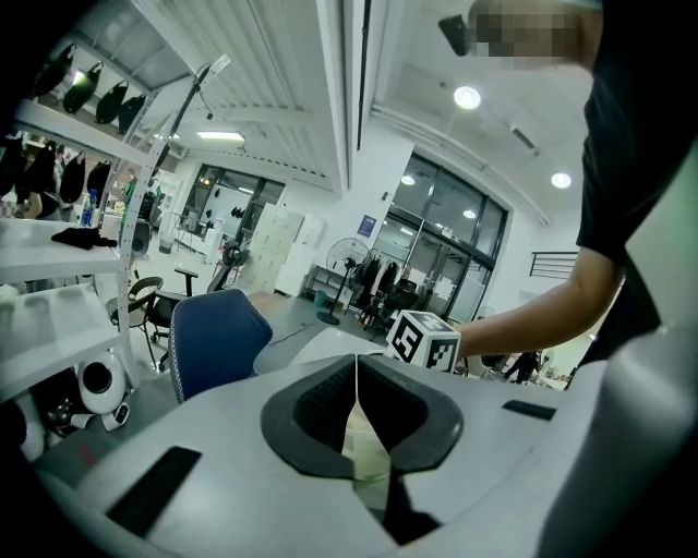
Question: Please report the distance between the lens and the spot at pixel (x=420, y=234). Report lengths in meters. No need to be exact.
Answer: 3.84 m

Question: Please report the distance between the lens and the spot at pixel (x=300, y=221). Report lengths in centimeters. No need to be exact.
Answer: 310 cm

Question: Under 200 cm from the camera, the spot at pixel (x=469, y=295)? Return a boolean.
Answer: false

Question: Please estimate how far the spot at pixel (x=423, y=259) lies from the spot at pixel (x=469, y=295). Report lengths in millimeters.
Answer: 1780 mm

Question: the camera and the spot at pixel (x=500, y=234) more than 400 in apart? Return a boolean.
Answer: false

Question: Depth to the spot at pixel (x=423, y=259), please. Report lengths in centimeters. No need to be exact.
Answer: 392 cm

